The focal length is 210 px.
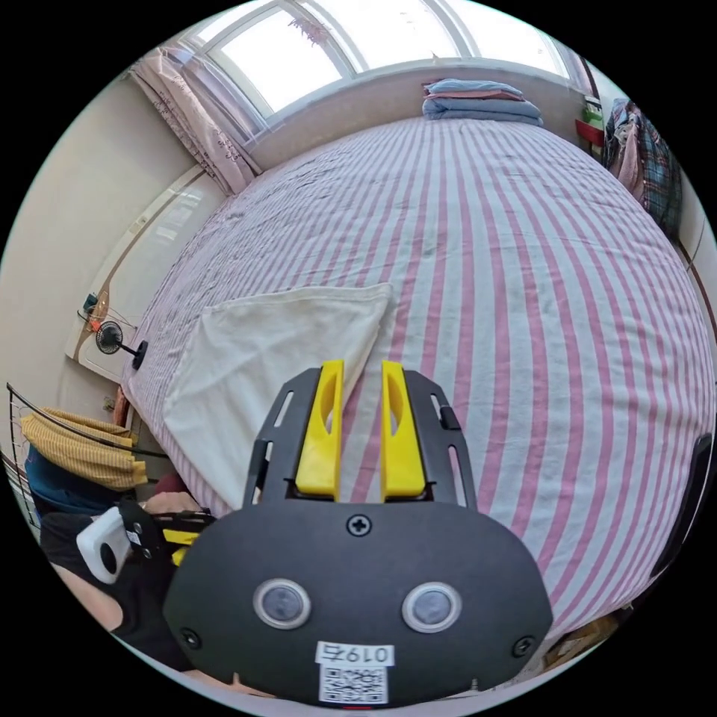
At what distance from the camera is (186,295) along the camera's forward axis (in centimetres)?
79.6

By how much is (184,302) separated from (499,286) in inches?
46.24

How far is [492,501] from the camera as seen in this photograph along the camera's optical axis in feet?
0.486

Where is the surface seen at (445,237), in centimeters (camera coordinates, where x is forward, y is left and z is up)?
(28.9, -13.8, 20.2)

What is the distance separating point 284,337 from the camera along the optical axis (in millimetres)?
323

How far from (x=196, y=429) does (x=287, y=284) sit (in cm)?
35.7

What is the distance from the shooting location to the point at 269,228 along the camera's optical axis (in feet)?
2.099

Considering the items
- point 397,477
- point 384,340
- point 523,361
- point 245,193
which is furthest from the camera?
point 245,193

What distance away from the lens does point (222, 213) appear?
1306 millimetres

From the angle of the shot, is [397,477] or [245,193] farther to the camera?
[245,193]

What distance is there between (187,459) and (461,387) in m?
0.525

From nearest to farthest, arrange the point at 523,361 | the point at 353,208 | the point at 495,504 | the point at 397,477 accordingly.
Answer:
the point at 397,477
the point at 495,504
the point at 523,361
the point at 353,208

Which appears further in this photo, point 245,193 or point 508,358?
point 245,193

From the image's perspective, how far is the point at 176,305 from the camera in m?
0.815

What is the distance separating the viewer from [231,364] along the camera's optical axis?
14.18 inches

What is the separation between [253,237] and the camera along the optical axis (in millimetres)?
684

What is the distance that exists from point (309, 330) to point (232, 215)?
5.002ft

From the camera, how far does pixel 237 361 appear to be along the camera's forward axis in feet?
1.161

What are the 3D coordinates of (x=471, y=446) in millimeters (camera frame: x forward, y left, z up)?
(178, -108, -81)

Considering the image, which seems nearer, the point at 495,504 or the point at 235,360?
the point at 495,504

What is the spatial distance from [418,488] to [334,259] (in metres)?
0.409

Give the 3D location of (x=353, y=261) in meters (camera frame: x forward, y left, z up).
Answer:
(0.355, 0.012, 0.183)

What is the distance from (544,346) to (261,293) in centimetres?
52.2
